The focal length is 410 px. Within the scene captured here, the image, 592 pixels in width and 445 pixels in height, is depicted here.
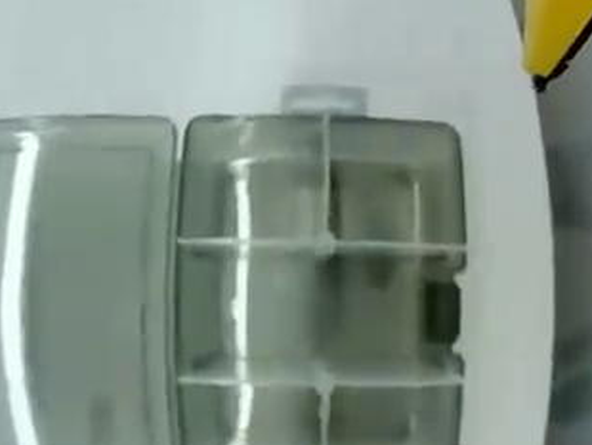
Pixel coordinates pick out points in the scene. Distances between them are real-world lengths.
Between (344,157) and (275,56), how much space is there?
76mm

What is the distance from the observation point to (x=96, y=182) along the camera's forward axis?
0.164 meters

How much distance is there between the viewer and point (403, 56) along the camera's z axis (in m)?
0.223

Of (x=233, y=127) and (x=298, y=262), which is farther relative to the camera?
(x=298, y=262)

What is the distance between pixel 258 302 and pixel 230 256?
2.7cm

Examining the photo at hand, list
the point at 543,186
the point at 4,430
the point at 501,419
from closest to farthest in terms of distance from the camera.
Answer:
the point at 4,430
the point at 501,419
the point at 543,186

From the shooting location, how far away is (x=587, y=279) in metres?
0.230

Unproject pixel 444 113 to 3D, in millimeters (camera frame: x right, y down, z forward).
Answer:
(83, -65, 217)

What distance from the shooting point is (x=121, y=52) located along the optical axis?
0.224 meters

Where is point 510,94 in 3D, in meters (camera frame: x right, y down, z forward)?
(0.131, -0.085, 0.220)

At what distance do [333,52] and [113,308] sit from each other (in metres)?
0.179

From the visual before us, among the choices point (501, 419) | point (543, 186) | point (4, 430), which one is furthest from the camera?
point (543, 186)

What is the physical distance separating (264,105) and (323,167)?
48mm

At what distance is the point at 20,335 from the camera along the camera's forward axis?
0.468ft

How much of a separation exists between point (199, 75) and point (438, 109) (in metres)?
0.137

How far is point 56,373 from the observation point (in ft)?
0.476

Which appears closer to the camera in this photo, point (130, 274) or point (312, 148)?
point (130, 274)

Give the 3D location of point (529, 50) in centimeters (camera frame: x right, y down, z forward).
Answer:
(4.1, -3.3, 6.0)

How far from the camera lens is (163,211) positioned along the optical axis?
166mm

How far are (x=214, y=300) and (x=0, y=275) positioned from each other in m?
0.106

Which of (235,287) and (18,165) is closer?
(18,165)

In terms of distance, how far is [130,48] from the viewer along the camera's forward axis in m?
0.224

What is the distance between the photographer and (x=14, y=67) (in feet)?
0.739
